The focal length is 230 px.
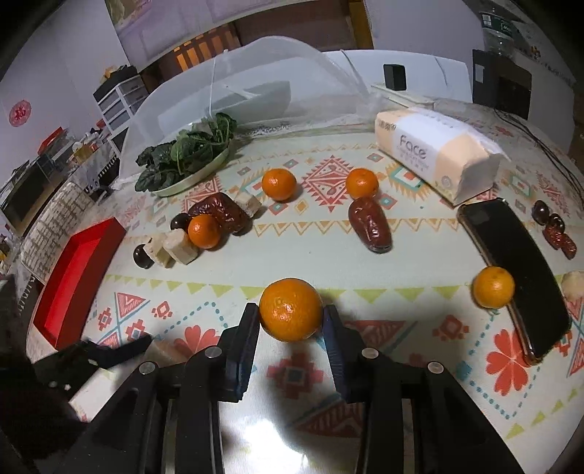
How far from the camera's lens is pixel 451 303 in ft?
0.423

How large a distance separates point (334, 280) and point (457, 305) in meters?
0.098

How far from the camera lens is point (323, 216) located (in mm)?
213

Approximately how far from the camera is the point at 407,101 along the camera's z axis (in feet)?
1.128

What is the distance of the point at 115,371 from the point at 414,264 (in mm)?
252

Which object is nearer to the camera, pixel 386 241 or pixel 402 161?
pixel 386 241

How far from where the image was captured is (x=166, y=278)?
0.707ft

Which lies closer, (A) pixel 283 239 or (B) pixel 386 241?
(B) pixel 386 241

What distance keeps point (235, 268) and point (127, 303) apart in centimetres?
14.8

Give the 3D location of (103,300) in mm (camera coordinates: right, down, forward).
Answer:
(-253, 67, 223)

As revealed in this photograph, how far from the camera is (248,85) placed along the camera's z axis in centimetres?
34.4

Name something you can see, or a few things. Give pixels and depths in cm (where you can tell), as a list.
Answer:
- date (371, 226): 16.1 cm
- orange (290, 308): 10.8 cm
- red tray (78, 271)
- black phone (514, 265)
- tissue pack (434, 149): 16.3 cm
- raised mesh cover (255, 73)

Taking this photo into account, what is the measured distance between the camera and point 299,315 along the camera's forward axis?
0.350 ft

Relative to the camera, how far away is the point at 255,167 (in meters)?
0.307

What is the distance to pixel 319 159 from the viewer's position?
11.01 inches

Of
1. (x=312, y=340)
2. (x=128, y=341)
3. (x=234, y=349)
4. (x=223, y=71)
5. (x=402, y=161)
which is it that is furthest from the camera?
(x=223, y=71)

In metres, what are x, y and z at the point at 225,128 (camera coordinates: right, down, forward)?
(-0.106, -0.208, 0.328)
